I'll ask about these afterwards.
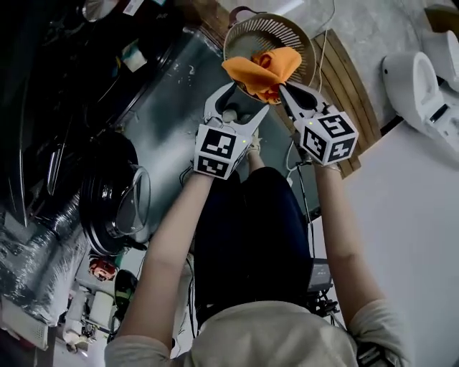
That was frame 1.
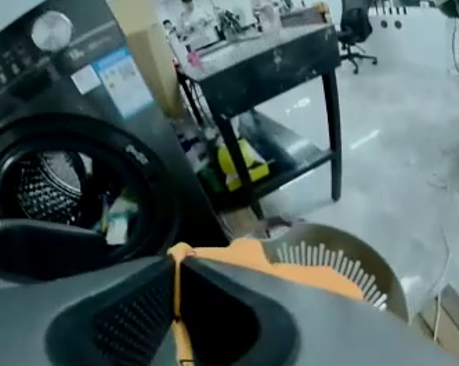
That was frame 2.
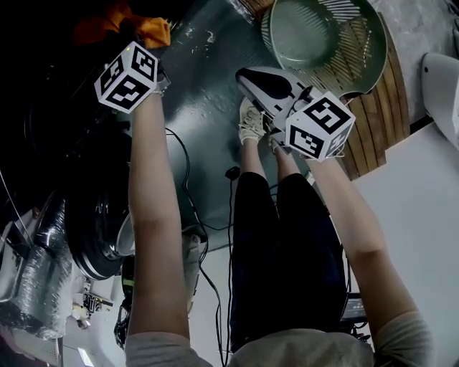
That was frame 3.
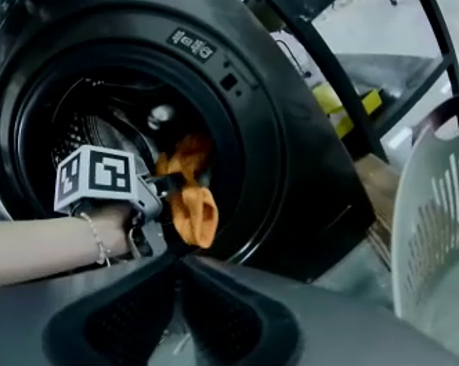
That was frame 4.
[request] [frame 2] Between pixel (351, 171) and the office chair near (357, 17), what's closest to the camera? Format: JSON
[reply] {"answer": "pixel (351, 171)"}
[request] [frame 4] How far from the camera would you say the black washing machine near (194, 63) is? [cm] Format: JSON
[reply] {"answer_cm": 22.7}
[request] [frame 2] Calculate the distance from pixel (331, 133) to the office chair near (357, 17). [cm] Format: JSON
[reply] {"answer_cm": 233.3}
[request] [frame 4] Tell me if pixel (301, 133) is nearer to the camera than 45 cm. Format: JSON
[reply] {"answer": true}
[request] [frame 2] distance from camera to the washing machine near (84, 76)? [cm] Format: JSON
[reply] {"answer_cm": 25.4}
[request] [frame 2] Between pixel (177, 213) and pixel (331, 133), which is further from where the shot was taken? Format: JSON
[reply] {"answer": "pixel (331, 133)"}
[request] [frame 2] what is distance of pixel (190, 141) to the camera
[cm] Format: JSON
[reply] {"answer_cm": 115.7}
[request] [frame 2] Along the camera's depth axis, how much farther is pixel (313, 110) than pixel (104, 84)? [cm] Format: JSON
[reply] {"answer_cm": 168.1}
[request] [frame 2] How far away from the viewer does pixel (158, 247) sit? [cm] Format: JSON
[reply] {"answer_cm": 52.9}
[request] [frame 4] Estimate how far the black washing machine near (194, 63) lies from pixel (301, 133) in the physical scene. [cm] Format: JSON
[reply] {"answer_cm": 17.9}
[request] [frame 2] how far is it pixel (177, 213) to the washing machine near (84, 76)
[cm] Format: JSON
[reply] {"answer_cm": 35.5}
